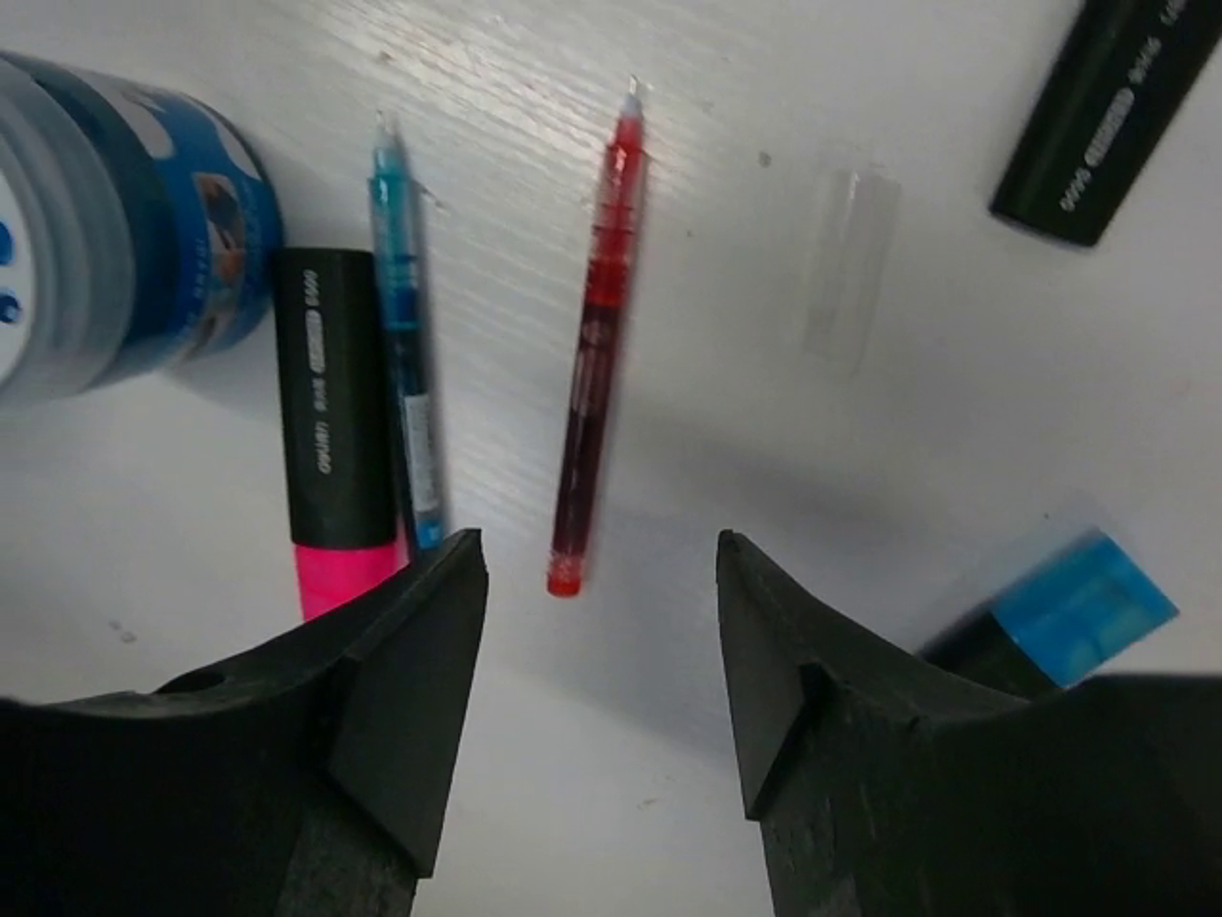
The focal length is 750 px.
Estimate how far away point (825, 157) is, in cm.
16.3
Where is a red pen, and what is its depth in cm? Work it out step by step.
Position in the image: (594, 383)
Edge pixels: (566, 596), (637, 81)
Span in the image = sqrt((637 - 566)^2 + (596 - 81)^2) = 520 px
Real span: about 12.4 cm
Distance = focal length * real span / span in the image = 750 * 12.4 / 520 = 17.9 cm
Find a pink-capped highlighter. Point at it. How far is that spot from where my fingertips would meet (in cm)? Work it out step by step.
Where the fingertips would meet: pixel (598, 549), depth: about 14.9 cm
Pink-capped highlighter: pixel (340, 459), depth: about 18.1 cm
Ahead = object depth - fingertip depth = 18.1 - 14.9 = 3.2 cm
Right of the fingertips: about -6.4 cm
Down from the fingertips: about -1.8 cm
Distance = sqrt(ahead^2 + right^2 + down^2) = sqrt(3.2^2 + (-6.4)^2 + (-1.8)^2) = 7.4 cm
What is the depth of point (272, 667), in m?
0.08
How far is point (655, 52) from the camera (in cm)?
16.0
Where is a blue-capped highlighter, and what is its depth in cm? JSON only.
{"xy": [1062, 612], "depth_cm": 17.5}
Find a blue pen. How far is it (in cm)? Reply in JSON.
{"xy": [405, 344], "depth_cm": 17.8}
